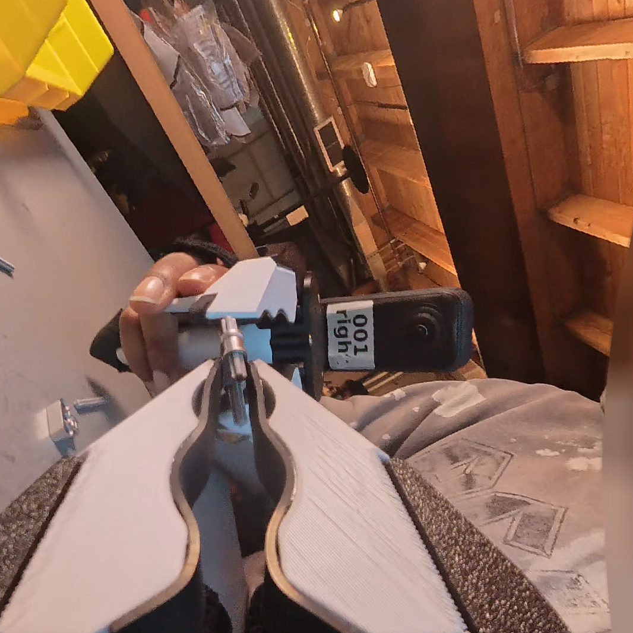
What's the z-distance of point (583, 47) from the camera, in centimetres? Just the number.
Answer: 364
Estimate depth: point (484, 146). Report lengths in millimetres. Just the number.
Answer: 4485
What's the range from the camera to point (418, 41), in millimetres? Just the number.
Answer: 4339
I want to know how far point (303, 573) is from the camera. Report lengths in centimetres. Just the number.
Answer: 7
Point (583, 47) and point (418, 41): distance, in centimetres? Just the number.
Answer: 119
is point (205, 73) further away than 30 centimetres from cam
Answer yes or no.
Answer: Yes.
